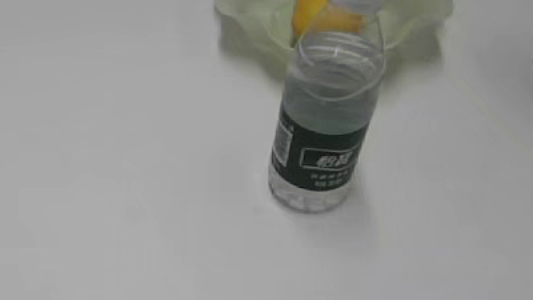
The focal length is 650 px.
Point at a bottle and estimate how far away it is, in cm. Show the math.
Location: (336, 70)
Endpoints: (288, 71), (378, 93)
Size in pixels = √((378 - 288)² + (93 - 71)²) = 93 px
Real size ≈ 5.4 cm
Distance = focal length × real size / size in pixels = 650 × 5.4 / 93 = 37.7 cm
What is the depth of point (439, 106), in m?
0.54
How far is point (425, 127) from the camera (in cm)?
51.8
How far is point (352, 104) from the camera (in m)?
0.38
